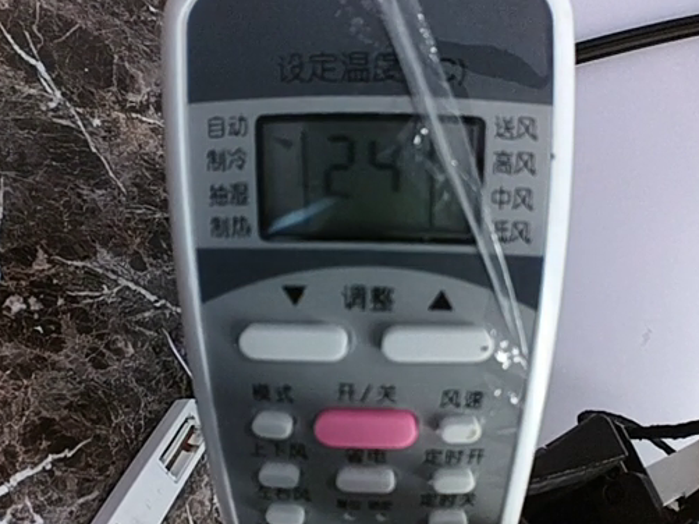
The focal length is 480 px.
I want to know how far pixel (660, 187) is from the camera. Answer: 67.1 centimeters.
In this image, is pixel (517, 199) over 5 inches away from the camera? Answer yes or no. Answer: No.
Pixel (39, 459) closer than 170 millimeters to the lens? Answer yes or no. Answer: No.
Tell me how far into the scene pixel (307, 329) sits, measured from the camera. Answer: 6.2 centimeters.
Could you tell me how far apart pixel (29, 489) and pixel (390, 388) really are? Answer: 27.2 centimeters.
